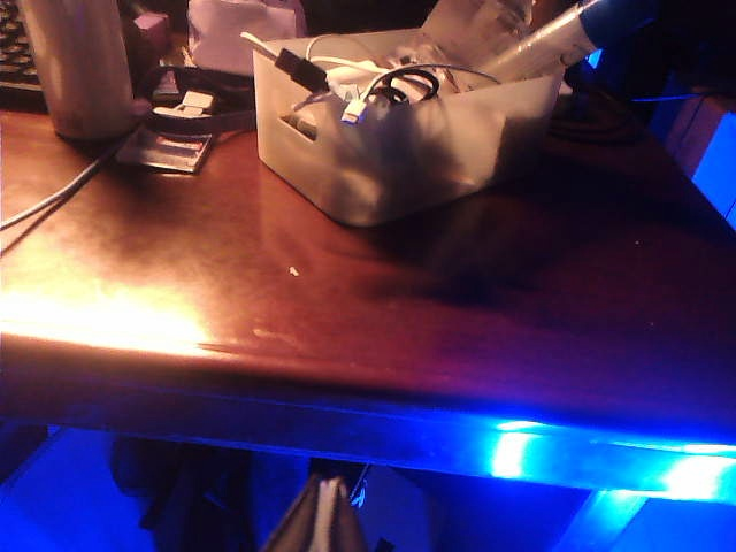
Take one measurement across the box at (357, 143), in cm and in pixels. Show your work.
Actual span ≈ 23.2 cm
Edge pixels: (258, 136), (536, 156)
Span in the image = sqrt((536 - 258)^2 + (156 - 136)^2) = 279 px
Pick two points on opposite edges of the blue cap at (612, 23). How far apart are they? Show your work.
Actual span ≈ 4.4 cm
Edge pixels: (582, 23), (645, 23)
Span in the image = 645 - 582 = 63 px
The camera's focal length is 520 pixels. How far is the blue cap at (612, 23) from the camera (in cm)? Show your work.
Distance = focal length * actual span / span in the image = 520 * 4.4 / 63 = 36.3 cm
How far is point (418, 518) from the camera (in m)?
0.84
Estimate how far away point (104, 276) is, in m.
0.30
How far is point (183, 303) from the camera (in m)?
0.29
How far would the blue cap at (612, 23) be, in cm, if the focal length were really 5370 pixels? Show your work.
Distance = focal length * actual span / span in the image = 5370 * 4.4 / 63 = 375.0 cm
